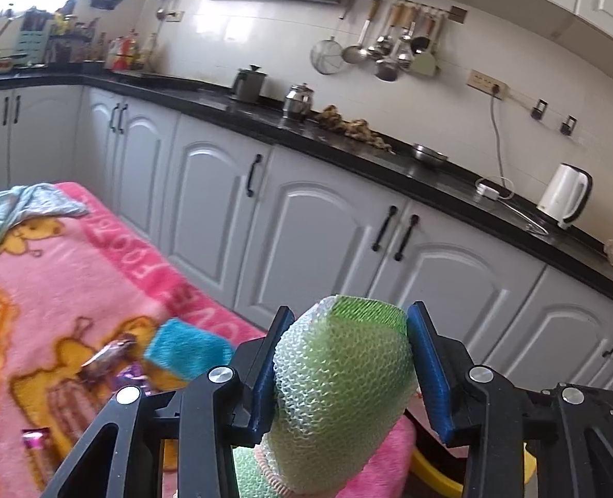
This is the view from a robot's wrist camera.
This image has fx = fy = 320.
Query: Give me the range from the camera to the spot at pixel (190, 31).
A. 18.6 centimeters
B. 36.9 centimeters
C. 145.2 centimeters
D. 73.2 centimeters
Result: C.
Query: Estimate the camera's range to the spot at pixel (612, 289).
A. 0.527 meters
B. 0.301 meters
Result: A.
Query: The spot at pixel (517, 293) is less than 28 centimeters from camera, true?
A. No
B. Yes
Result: A.
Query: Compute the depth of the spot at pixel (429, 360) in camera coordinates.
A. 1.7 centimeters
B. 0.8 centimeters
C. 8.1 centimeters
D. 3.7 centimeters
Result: C.
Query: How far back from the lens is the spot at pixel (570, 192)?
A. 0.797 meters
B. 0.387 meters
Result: A.
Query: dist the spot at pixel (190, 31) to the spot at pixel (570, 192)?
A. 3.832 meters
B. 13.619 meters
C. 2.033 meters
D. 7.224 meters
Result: C.
